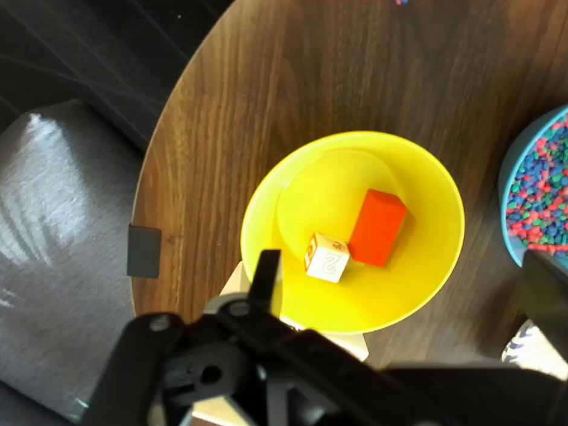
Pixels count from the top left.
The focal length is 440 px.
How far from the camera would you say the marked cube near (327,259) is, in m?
0.384 metres
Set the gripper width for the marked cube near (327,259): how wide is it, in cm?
3.7 centimetres
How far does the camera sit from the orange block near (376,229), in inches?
14.9 inches
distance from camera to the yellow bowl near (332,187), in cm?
39.1 centimetres
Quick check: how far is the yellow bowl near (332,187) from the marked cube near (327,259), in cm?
6.4 centimetres
